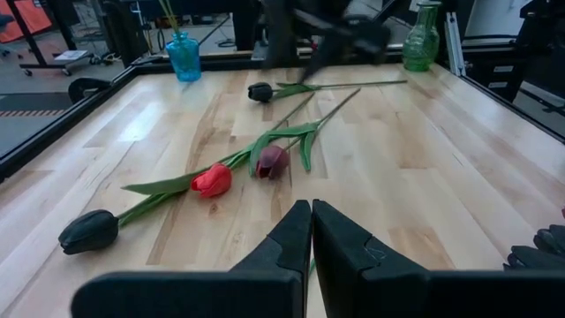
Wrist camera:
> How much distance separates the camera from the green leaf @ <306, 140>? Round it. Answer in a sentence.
It's roughly 16 inches from the lens.
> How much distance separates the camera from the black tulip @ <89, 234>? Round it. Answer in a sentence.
It's roughly 10 inches from the lens.
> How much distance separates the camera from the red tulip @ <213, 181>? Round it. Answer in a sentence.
It's roughly 12 inches from the lens.
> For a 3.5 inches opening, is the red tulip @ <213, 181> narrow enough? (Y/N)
Y.
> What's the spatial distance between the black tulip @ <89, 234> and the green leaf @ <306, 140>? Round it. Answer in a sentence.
It comes to 11 inches.
